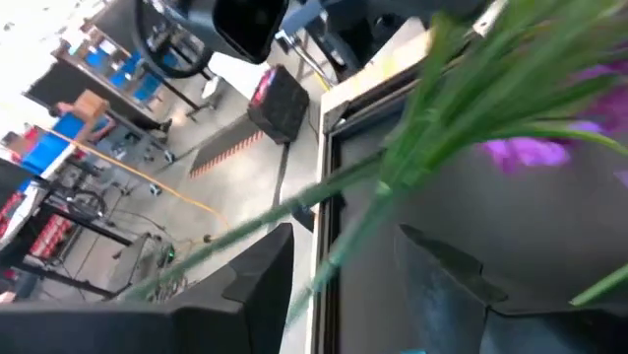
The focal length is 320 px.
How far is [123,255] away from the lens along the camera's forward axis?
3.014 meters

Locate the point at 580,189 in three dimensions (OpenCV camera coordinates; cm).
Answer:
(25.3, 1.2, 29.8)

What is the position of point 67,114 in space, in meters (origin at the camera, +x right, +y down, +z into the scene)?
(-2.618, -0.658, 3.381)

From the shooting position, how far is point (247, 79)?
2.981 meters

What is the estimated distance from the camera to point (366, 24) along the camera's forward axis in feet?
0.736

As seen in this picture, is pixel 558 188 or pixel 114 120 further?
pixel 114 120

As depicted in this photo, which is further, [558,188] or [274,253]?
[558,188]

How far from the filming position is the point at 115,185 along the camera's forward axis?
4818 millimetres

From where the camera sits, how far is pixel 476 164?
0.384 meters

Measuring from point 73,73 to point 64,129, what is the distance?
137.9 centimetres

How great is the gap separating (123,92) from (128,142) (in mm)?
1055

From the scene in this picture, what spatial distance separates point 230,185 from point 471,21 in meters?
2.712

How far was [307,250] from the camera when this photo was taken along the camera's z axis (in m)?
1.720

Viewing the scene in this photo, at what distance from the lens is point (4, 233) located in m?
2.311

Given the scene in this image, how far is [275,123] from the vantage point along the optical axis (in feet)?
7.533

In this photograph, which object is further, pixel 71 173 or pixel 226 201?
pixel 71 173

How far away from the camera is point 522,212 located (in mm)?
320

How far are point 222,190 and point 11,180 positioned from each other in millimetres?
1528

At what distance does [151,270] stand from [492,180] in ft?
9.828

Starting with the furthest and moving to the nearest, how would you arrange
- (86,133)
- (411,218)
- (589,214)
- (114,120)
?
(114,120), (86,133), (411,218), (589,214)

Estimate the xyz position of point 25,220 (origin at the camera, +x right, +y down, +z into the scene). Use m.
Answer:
(-2.102, 0.316, 2.312)

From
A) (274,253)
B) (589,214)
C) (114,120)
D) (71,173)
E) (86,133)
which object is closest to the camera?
(274,253)

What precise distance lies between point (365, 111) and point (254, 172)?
2.100m
